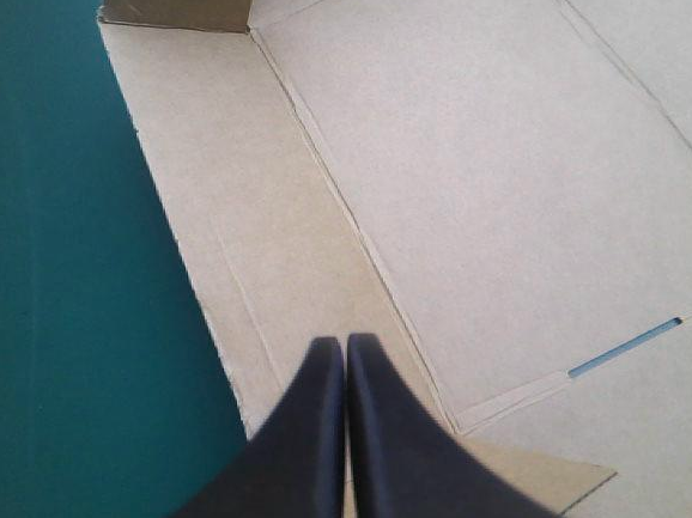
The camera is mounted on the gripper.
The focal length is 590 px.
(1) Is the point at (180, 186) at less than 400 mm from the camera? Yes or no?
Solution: yes
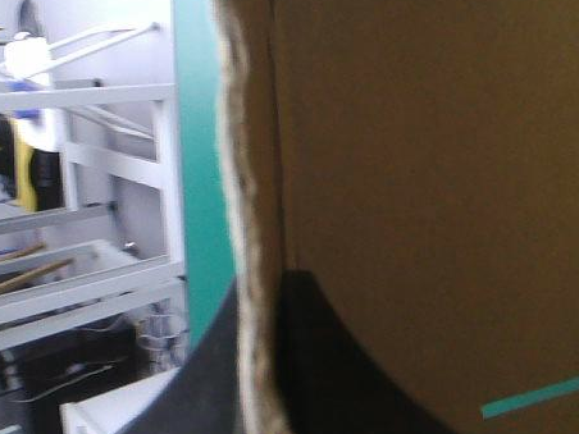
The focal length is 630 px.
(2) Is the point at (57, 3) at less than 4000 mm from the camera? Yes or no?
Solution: yes
